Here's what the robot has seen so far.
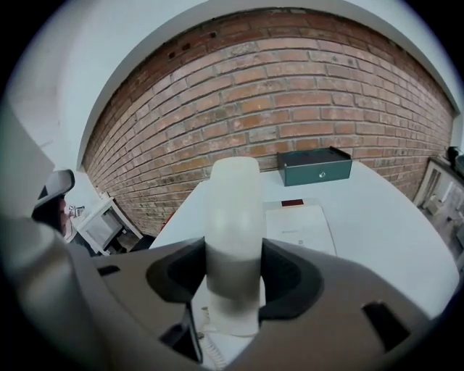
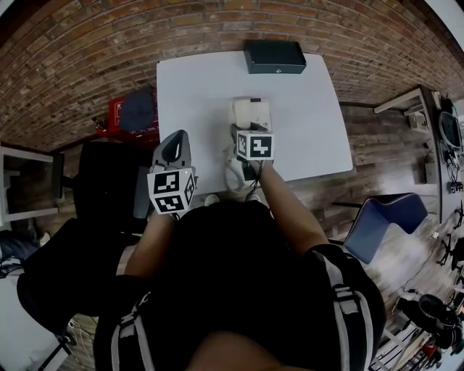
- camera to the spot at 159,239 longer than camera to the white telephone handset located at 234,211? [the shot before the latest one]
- yes
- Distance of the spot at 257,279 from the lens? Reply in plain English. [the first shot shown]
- The z-distance from the camera to the spot at 257,279 is 7.4 cm.
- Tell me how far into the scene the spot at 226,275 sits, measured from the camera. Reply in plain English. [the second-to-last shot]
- The spot at 226,275 has a depth from the camera of 6.9 cm.
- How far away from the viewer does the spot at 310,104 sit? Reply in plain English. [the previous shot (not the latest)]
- The camera's distance to the spot at 310,104 comes out to 30.2 cm.
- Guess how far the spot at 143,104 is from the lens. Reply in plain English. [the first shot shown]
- From the look of it, the spot at 143,104 is 39.3 cm from the camera.
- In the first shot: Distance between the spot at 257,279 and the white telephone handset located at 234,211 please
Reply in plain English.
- Between the spot at 257,279 and the white telephone handset located at 234,211, the distance is 6.4 cm.
